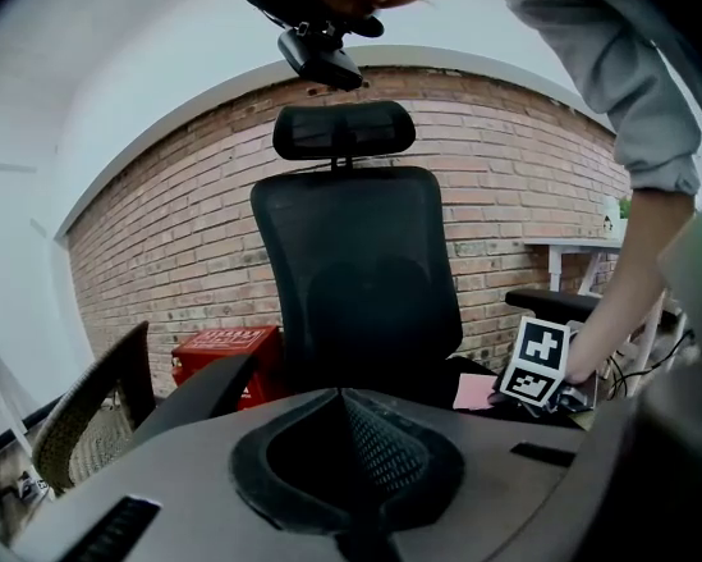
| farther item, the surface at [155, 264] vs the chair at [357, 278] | The surface at [155, 264]. |
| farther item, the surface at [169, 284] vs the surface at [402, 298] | The surface at [169, 284]. |
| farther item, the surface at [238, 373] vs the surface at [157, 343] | The surface at [157, 343]. |
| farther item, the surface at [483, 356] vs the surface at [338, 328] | The surface at [483, 356]. |
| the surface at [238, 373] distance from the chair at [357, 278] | 34.1 cm. |
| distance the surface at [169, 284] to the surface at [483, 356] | 142.7 cm. |
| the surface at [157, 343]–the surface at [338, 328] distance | 107.5 cm. |
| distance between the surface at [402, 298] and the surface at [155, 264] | 107.6 cm. |
